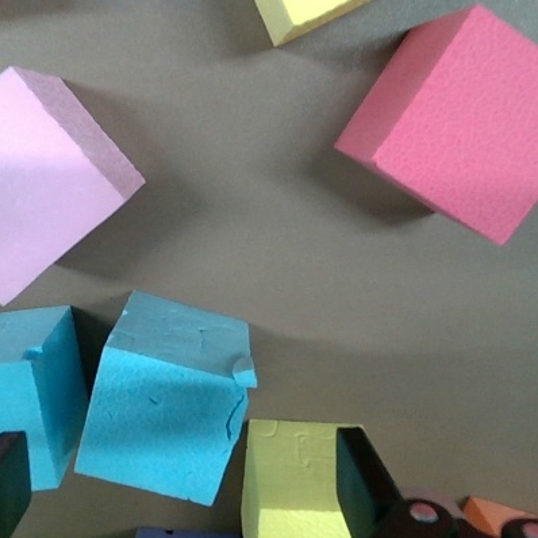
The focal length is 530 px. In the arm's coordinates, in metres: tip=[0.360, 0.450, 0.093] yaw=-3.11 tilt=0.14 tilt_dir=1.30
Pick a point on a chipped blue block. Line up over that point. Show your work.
Chipped blue block: pixel (175, 379)
Spot straight below the gripper: (192, 377)
Offset right in the image ≈ -0.006 m
Offset up in the image ≈ -0.001 m
Image right, in the arm's axes = (cos(yaw), sin(yaw)) = (cos(-3.11), sin(-3.11)) = (-1.000, -0.032)
Image up, in the arm's axes = (-sin(yaw), cos(yaw)) = (0.032, -1.000)
Move = offset right * image right + offset up * image up = -0.006 * (-1.000, -0.032) + (-0.001) * (0.032, -1.000) = (0.006, 0.001) m
New position = tip + move = (0.360, 0.450) + (0.006, 0.001) = (0.366, 0.451) m
Distance to move = sqrt(0.006^2 + 0.001^2) = 0.006 m
Lined up already (within 0.02 m)? 0.006 < 0.02, so yes
